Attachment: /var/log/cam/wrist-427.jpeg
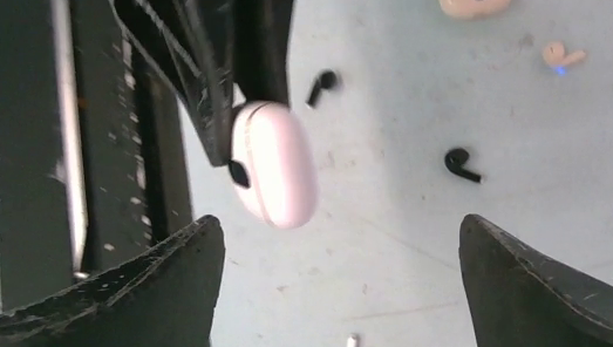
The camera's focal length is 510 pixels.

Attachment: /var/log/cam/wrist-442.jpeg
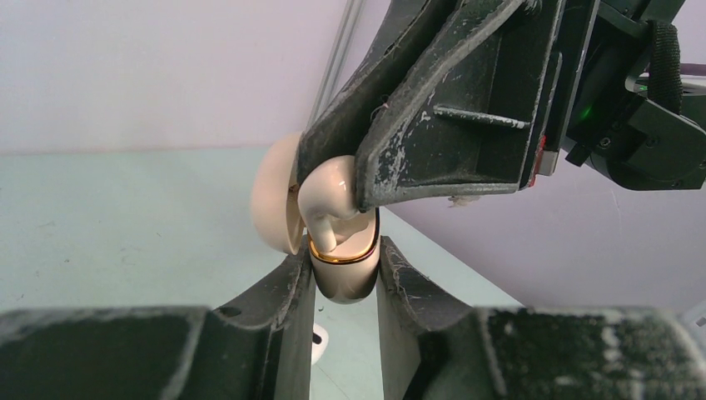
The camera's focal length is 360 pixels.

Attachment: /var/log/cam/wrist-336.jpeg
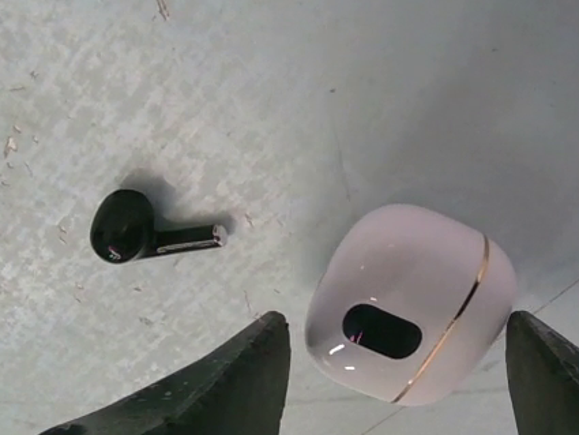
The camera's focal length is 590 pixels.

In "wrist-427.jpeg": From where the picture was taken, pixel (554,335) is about 8.0 cm away.
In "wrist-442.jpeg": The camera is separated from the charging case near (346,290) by 11.0 cm.
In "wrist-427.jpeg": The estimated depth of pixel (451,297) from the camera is 34.1 cm.
